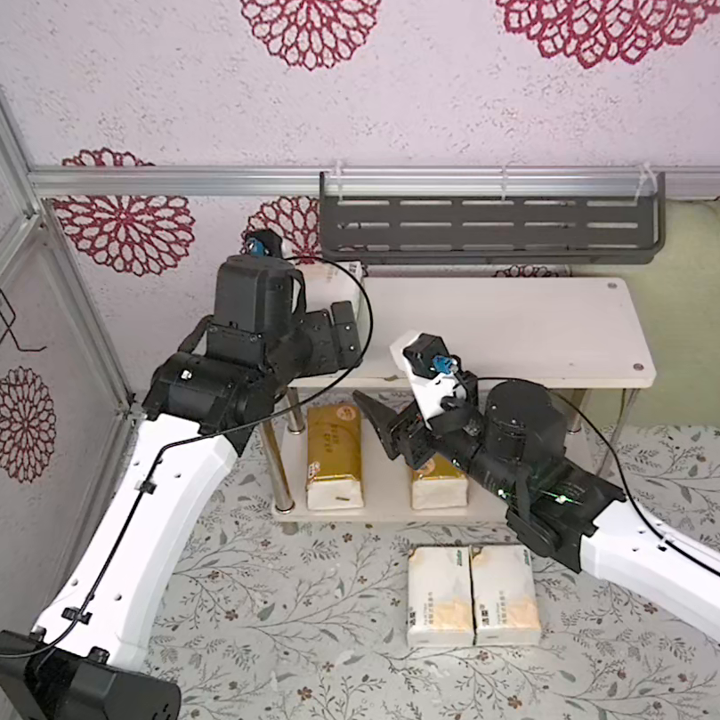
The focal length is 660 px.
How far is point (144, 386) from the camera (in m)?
1.27
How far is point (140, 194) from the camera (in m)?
0.98
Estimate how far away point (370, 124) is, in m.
0.92
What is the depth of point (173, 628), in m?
0.95
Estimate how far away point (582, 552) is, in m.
0.57
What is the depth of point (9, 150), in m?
0.89
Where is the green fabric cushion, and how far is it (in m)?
(716, 312), 1.001 m
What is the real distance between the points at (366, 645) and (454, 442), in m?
0.42
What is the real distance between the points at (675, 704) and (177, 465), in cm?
72.6
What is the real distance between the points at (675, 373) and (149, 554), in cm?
88.8
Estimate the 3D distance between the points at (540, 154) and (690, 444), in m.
0.56
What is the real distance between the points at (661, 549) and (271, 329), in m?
0.37
